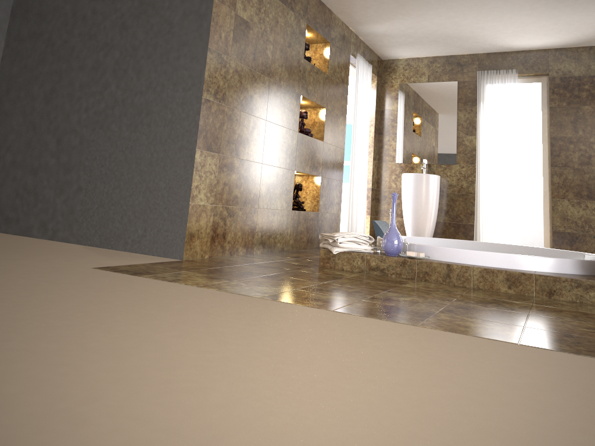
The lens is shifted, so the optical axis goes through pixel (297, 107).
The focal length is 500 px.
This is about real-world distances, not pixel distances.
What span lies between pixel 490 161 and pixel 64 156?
4673 millimetres

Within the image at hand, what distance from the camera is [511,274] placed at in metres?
2.89

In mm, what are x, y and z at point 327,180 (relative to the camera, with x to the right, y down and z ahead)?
(312, 764, 5232)

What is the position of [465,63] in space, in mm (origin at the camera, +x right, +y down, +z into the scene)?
(2168, -567, 6471)

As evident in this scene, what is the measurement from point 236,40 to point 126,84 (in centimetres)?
88

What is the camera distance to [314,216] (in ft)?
16.2

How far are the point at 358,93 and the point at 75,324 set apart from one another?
190 inches

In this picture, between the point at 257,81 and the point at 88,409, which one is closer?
the point at 88,409

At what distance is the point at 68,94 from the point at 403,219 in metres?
4.27

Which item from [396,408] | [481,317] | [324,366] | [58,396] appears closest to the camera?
[58,396]

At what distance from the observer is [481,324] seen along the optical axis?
192 centimetres

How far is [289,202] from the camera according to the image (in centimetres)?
449

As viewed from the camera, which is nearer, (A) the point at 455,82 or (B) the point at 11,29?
(B) the point at 11,29

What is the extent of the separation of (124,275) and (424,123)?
15.9 feet

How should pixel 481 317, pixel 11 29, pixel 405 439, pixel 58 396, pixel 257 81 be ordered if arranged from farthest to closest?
1. pixel 11 29
2. pixel 257 81
3. pixel 481 317
4. pixel 58 396
5. pixel 405 439

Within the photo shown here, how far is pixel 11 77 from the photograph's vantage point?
174 inches

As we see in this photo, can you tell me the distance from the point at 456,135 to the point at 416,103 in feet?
2.19

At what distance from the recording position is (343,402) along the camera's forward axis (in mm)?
1030

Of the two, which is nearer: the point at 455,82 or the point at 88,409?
the point at 88,409

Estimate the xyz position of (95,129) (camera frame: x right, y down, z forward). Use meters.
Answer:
(-1.53, 0.16, 3.81)

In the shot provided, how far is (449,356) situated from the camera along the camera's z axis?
1439mm

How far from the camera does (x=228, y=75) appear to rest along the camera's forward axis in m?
3.68

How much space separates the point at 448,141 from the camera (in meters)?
6.35
